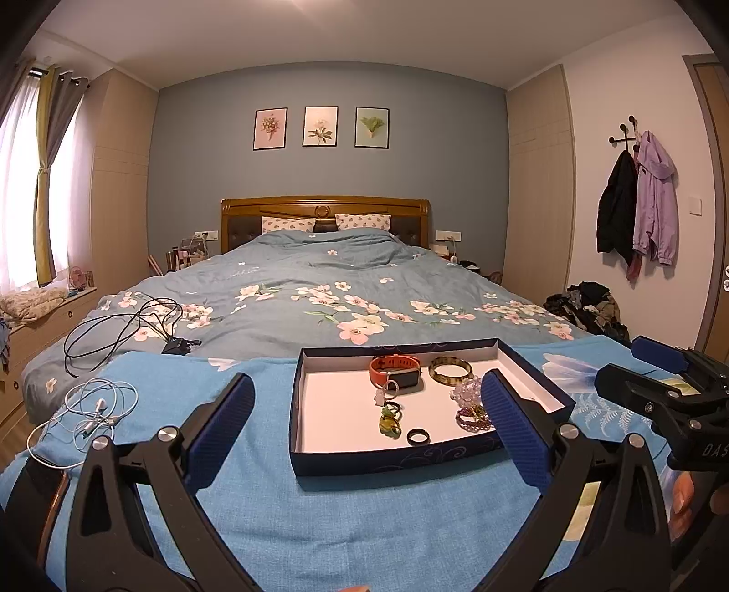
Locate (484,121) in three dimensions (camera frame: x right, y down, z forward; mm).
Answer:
(1143, -1685, 2193)

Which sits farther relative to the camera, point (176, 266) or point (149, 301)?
point (176, 266)

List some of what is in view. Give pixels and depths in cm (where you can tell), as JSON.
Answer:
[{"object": "blue cloth", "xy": [283, 509], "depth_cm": 15.8}, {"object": "bed", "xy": [318, 291]}]

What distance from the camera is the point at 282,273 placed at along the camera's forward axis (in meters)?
1.040

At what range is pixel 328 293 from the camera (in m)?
0.896

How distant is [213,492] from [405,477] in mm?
162

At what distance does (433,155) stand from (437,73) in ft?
3.041

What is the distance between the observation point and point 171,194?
208.8 cm

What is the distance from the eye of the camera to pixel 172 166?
2.011 meters

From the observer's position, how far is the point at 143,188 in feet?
6.404

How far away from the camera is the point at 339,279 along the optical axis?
1090 millimetres

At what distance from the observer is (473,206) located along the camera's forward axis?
242.4 centimetres

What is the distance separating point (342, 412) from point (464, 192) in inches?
99.58

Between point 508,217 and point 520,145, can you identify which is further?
point 508,217

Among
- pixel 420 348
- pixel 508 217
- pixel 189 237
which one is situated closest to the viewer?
pixel 420 348

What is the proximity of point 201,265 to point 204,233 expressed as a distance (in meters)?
1.139

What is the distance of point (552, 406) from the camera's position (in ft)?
0.879

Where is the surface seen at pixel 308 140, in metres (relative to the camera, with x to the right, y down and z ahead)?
(-0.510, -1.323, 2.122)
